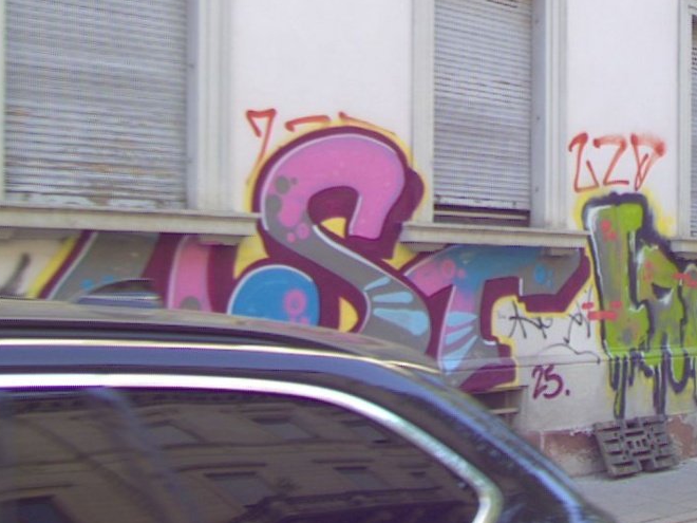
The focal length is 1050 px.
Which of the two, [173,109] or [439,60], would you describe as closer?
[173,109]

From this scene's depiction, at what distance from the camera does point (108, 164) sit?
19.4 ft

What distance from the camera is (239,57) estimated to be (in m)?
6.17

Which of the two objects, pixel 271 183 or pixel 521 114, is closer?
pixel 271 183

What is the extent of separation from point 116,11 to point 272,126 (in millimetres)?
1056

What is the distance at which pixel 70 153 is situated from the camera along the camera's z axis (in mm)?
5758

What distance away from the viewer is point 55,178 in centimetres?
572

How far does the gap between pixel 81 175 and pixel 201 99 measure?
2.56 ft

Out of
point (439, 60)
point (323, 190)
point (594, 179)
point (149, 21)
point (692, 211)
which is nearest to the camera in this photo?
point (149, 21)

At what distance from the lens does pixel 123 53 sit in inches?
234

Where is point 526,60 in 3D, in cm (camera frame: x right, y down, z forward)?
(133, -143, 768)

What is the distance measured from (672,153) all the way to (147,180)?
4460 mm

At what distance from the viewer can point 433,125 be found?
7150 millimetres

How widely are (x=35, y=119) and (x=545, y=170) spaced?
3.62 m

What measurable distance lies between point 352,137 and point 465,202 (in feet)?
3.63

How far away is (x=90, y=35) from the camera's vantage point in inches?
230

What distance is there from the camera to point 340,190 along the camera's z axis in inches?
259

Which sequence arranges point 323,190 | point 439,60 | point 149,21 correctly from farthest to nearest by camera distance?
point 439,60
point 323,190
point 149,21

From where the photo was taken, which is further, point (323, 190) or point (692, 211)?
point (692, 211)

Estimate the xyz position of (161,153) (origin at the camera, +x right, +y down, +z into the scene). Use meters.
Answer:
(-1.04, -0.58, 6.05)

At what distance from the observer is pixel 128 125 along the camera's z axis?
5.96 meters

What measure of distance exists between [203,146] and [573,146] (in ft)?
9.90

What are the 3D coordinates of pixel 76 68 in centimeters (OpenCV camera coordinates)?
(-144, -99, 581)
